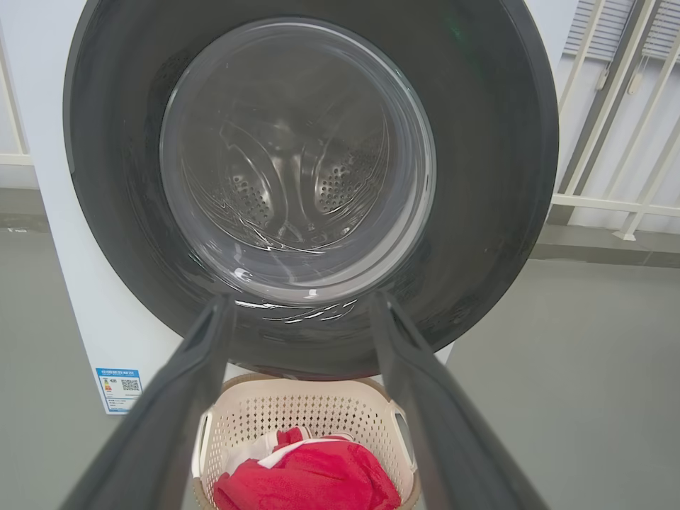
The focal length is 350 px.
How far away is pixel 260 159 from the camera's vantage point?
18.14 inches

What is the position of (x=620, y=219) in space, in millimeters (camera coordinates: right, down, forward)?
(1269, -157, 1665)

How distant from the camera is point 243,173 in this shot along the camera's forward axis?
0.466 meters

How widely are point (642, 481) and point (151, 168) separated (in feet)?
3.335

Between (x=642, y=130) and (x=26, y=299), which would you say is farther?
(x=642, y=130)

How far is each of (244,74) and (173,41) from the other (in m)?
0.079

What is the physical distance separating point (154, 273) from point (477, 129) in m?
0.424

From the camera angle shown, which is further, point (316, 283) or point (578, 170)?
point (578, 170)

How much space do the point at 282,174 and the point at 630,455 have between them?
2.947ft

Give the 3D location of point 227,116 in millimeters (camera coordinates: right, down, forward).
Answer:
(-138, -171, 421)

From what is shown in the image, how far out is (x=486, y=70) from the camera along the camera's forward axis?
0.363 meters

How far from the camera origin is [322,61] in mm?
391

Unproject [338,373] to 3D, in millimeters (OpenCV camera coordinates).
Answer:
(-1, 173, 495)

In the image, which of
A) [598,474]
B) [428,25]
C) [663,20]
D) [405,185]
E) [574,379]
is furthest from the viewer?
[663,20]

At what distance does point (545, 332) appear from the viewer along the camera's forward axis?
109.5 centimetres

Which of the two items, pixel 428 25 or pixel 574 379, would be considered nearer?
pixel 428 25

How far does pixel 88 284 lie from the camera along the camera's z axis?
1.521 ft

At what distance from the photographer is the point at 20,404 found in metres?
0.584

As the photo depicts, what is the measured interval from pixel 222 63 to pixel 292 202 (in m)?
0.191

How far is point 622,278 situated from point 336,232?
5.071 ft

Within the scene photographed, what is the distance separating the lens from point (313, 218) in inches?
19.94

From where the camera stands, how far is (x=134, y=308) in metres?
0.490

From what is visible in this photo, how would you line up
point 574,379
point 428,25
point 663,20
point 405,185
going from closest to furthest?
point 428,25
point 405,185
point 574,379
point 663,20
